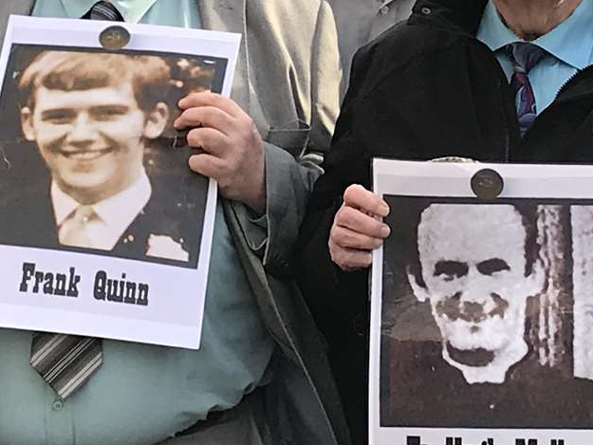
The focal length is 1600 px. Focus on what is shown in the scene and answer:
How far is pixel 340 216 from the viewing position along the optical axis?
2.81m

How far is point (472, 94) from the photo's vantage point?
293cm

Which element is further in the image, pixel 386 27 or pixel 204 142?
pixel 386 27

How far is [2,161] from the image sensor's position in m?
3.01

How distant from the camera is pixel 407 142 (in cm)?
295

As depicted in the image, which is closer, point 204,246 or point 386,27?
point 204,246

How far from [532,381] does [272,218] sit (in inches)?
23.6

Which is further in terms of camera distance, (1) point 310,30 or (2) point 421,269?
(1) point 310,30

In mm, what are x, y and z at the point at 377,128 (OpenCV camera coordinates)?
(151, -176, 2986)

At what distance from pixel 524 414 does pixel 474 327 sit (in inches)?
6.8

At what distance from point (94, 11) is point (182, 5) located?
0.18 meters

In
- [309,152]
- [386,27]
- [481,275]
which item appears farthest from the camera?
[386,27]

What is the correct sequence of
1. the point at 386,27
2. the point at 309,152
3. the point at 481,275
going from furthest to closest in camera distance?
1. the point at 386,27
2. the point at 309,152
3. the point at 481,275

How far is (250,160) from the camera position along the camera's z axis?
3.00m

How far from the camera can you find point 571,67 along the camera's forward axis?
293 centimetres

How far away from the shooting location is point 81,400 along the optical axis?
2997 mm

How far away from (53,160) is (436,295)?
2.51ft

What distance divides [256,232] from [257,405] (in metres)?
0.39

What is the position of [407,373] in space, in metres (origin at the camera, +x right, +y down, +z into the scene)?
(0.19, 0.26, 2.80)

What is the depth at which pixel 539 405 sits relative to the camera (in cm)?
278

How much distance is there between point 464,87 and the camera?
2.94 metres

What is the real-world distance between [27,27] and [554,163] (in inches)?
40.6

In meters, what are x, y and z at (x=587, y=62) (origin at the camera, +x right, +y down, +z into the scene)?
(0.54, -0.30, 2.93)
